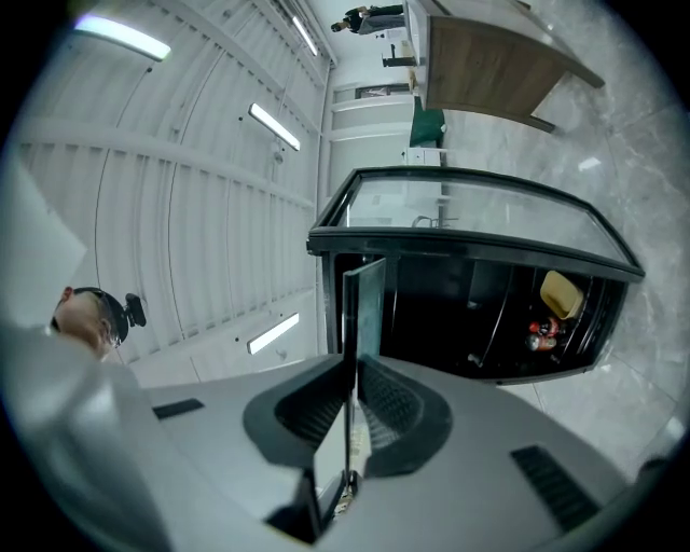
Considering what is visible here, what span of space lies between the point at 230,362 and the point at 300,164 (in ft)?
12.07

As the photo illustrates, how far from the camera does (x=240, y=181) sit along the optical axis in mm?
1720

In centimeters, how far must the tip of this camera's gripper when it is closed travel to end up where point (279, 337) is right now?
323.6

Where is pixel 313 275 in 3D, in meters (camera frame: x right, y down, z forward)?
(-0.868, 0.021, 3.651)

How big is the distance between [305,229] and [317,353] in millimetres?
3141

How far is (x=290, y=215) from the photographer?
9.453 ft

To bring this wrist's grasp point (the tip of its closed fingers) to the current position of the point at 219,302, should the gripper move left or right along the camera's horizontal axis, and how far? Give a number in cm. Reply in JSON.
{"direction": "left", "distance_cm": 161.1}

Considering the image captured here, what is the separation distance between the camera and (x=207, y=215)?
1.41 metres

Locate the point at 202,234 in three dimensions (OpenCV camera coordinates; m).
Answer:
(-1.633, -0.439, 1.389)

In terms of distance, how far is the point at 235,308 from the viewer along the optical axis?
1.91m

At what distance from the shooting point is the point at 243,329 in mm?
2011

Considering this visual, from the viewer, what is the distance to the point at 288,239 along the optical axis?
2.90 meters

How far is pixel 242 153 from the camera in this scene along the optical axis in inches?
64.66

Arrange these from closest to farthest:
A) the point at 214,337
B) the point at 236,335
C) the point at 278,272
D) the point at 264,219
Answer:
the point at 214,337 < the point at 236,335 < the point at 264,219 < the point at 278,272

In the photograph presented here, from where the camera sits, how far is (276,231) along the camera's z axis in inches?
101.64

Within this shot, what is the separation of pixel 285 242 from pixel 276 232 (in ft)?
0.92

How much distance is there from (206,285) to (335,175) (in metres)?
3.25

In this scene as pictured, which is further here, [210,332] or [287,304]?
[287,304]

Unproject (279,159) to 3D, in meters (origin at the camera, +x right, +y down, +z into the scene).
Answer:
(-1.042, -1.685, 1.969)

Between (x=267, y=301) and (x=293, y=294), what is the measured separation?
0.64m

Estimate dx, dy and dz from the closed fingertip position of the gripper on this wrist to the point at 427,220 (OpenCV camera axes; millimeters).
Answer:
(174, -172, 222)

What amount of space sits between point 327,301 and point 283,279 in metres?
2.74

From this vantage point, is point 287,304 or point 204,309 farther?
point 287,304

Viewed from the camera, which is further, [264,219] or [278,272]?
[278,272]

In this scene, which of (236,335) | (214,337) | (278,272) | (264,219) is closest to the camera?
(214,337)

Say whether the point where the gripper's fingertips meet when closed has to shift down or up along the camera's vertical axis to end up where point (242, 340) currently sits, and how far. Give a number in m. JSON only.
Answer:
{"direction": "down", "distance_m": 0.888}

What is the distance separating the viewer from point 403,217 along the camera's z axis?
34.5 centimetres
